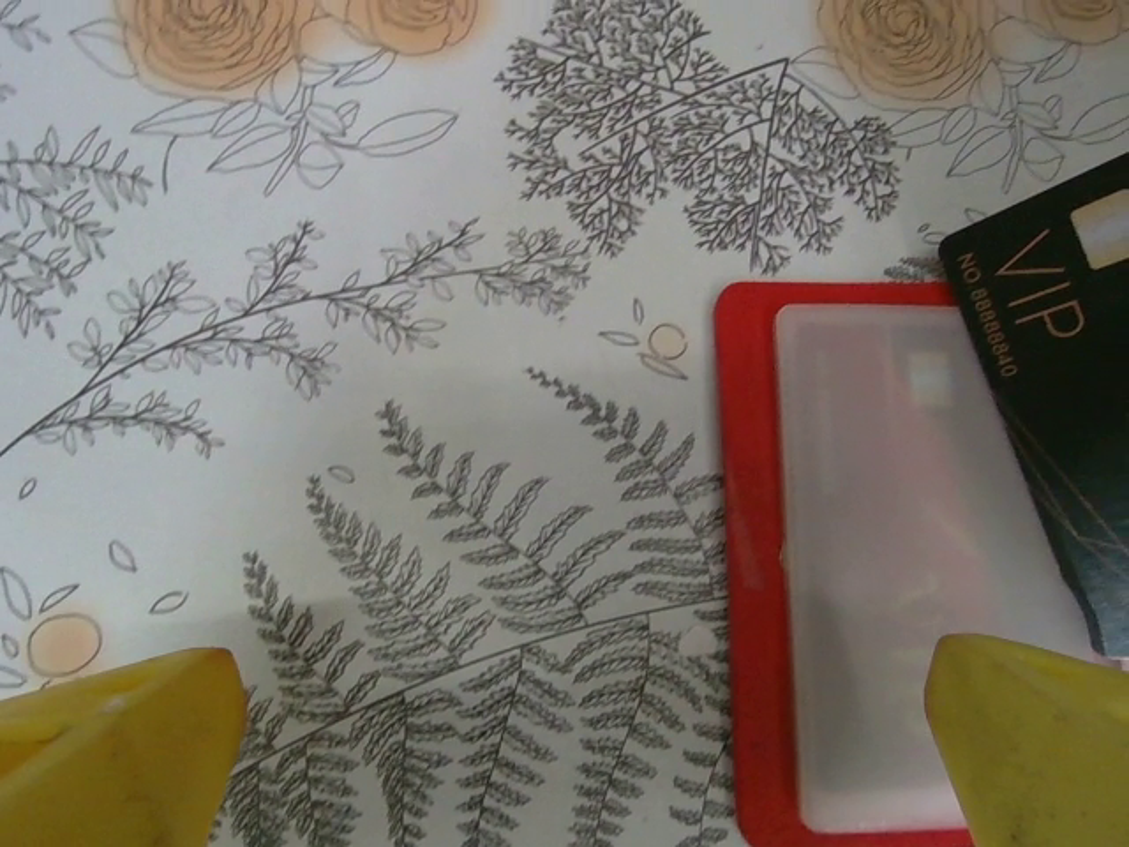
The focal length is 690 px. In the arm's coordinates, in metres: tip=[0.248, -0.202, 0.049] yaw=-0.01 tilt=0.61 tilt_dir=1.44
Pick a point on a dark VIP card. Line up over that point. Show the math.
Dark VIP card: pixel (1055, 371)
Where the gripper would land: (566, 637)
Error right in the image ≈ 0.091 m
Error up in the image ≈ 0.048 m
Image right, in the arm's axes = (cos(yaw), sin(yaw)) = (cos(-0.01), sin(-0.01)) = (1.000, -0.010)
Image up, in the arm's axes = (-sin(yaw), cos(yaw)) = (0.010, 1.000)
Move = error right × image right + error up × image up = 0.091 × (1.000, -0.010) + 0.048 × (0.010, 1.000) = (0.091, 0.047) m
Goal = tip + move = (0.248, -0.202) + (0.091, 0.047) = (0.339, -0.155) m
Distance to move = √(0.091² + 0.047²) = 0.102 m
Already lined up (within 0.02 m)? 0.102 ≥ 0.02, so no
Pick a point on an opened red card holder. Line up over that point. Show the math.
Opened red card holder: pixel (847, 565)
Where the gripper would land: (566, 637)
Error right in the image ≈ 0.055 m
Error up in the image ≈ 0.013 m
Image right, in the arm's axes = (cos(yaw), sin(yaw)) = (cos(-0.01), sin(-0.01)) = (1.000, -0.010)
Image up, in the arm's axes = (-sin(yaw), cos(yaw)) = (0.010, 1.000)
Move = error right × image right + error up × image up = 0.055 × (1.000, -0.010) + 0.013 × (0.010, 1.000) = (0.055, 0.012) m
Goal = tip + move = (0.248, -0.202) + (0.055, 0.012) = (0.303, -0.190) m
Distance to move = √(0.055² + 0.012²) = 0.056 m
Already lined up (within 0.02 m)? 0.056 ≥ 0.02, so no
